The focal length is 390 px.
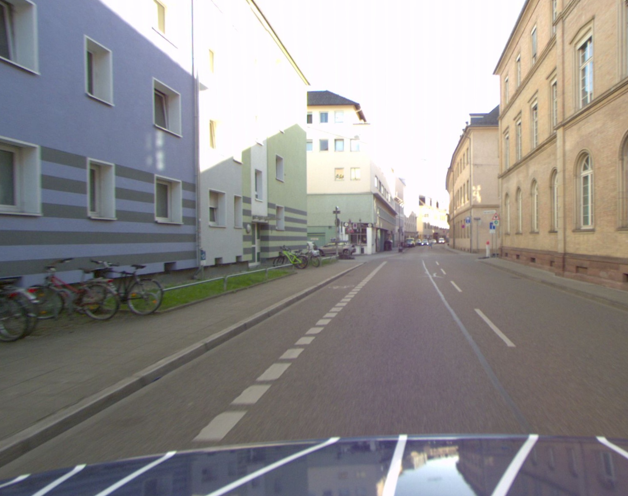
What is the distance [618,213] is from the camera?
31.2 ft

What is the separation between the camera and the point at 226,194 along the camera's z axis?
1626 centimetres

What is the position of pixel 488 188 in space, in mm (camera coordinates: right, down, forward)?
(17903, -6109, 36484)

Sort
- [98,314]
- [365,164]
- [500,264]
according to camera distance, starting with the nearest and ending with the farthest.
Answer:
1. [98,314]
2. [500,264]
3. [365,164]

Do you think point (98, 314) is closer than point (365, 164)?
Yes

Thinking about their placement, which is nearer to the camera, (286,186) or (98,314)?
(98,314)

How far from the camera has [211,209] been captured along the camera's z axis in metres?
16.0

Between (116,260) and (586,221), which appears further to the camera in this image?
(586,221)

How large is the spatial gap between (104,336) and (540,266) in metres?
16.8

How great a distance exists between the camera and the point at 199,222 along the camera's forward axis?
1425cm

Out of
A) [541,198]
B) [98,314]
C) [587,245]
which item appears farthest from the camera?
[541,198]

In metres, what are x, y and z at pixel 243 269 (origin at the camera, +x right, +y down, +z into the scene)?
(-2.80, 0.95, 18.09)

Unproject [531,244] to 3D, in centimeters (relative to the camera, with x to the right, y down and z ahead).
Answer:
(1143, -17, 1825)

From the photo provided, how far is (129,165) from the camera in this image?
11.3m

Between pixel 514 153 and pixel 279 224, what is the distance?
1479cm

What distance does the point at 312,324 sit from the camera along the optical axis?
8.16 m

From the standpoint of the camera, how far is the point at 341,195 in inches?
1593

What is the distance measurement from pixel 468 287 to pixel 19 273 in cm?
1123

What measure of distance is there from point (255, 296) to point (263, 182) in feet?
31.0

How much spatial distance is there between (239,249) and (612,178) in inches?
554

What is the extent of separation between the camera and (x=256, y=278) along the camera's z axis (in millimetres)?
15231

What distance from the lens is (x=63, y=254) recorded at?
31.4 feet

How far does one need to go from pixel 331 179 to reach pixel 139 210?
30.4 m
